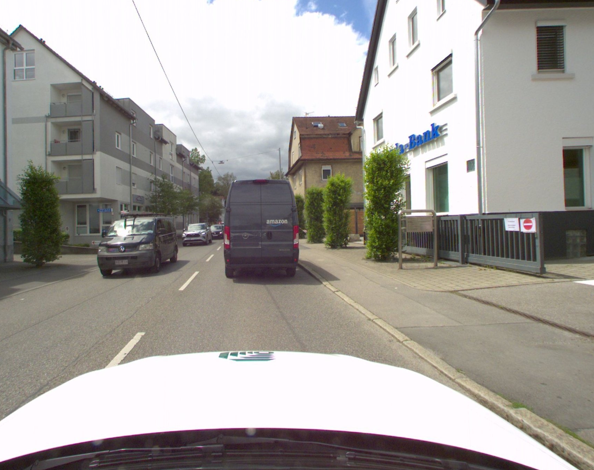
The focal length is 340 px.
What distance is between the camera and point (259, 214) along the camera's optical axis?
28.7ft

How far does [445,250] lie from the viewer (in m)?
11.6

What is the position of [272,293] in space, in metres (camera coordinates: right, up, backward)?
(-0.59, -1.26, -7.43)

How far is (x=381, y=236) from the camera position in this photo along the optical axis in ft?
39.2

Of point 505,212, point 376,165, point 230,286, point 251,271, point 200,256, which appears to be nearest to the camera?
point 230,286

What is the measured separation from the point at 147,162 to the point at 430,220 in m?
29.5

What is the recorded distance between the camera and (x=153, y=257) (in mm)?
10300

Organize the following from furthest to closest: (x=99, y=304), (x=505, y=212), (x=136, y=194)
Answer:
(x=136, y=194), (x=505, y=212), (x=99, y=304)

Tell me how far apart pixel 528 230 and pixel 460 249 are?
216cm

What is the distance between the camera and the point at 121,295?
7.11 meters

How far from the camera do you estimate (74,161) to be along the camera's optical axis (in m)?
22.9

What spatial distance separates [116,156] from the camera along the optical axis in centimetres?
2520

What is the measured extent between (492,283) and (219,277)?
652cm

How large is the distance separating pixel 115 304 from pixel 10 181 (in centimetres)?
1338

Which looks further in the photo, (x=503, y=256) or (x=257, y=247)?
(x=503, y=256)

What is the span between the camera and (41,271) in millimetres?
10924

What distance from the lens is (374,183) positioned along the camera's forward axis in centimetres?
1197

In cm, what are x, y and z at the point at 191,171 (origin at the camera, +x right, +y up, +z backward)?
(-1651, 975, -5009)

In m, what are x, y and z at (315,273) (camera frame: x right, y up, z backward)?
(0.45, -1.08, -9.91)

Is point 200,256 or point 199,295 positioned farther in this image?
point 200,256

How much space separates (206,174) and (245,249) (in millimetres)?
72401

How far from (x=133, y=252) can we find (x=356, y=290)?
6.82m
